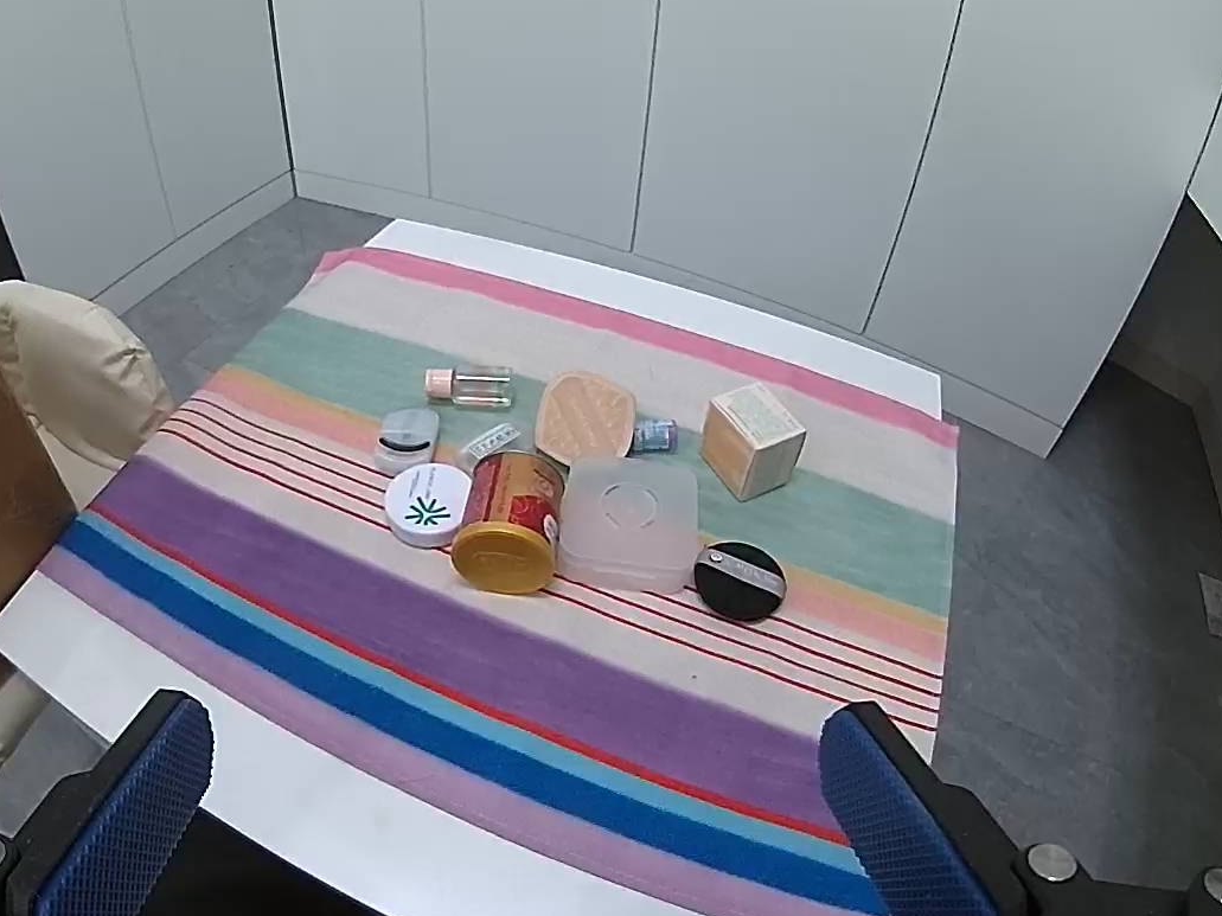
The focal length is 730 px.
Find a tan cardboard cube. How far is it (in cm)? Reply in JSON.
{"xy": [754, 439], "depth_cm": 42.4}
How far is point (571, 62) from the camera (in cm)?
112.1
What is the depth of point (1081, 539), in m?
1.002
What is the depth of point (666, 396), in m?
0.524
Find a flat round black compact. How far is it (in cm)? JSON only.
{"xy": [740, 581], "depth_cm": 40.1}
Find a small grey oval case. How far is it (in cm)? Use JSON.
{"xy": [408, 436], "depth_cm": 47.2}
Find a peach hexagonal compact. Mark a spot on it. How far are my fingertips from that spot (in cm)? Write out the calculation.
Where the fingertips would meet: at (516, 693), depth ~ 12.9 cm
Peach hexagonal compact: at (586, 415), depth ~ 46.3 cm
Forward = object depth - fingertip depth = 46.3 - 12.9 = 33.4 cm
Right of the fingertips ~ 4.7 cm
Down from the fingertips ~ -8.6 cm
Distance = sqrt(forward**2 + right**2 + down**2) = sqrt(33.4**2 + 4.7**2 + (-8.6)**2) = 34.8 cm
